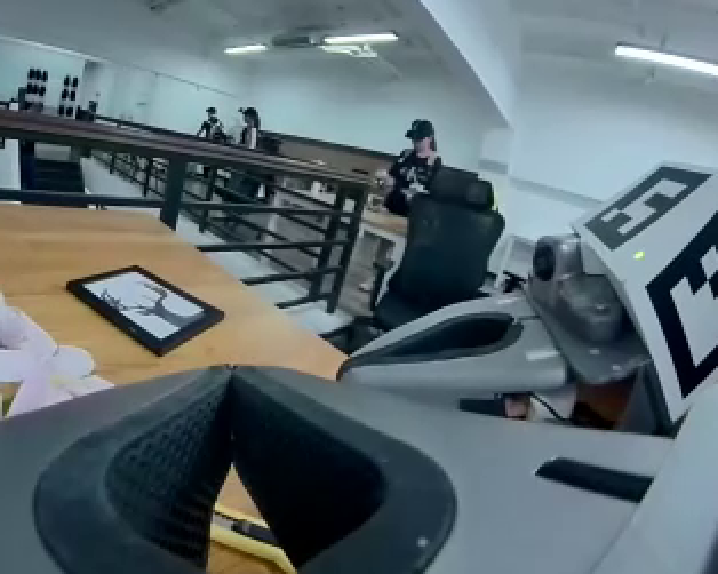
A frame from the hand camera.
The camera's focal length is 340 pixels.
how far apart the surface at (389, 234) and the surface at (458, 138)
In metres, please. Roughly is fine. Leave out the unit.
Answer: 3.5
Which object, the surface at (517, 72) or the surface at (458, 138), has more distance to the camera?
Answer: surface at (458, 138)
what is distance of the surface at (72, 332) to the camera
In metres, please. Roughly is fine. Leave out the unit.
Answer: 0.3
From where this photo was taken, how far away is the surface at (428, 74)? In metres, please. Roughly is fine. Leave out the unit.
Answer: 4.8
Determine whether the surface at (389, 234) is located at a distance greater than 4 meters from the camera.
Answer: No.
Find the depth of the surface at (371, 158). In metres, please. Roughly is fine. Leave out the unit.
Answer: 5.2
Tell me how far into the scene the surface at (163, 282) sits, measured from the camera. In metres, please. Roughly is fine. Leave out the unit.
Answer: 0.5
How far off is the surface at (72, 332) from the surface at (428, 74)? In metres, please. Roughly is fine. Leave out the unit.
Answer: 5.7
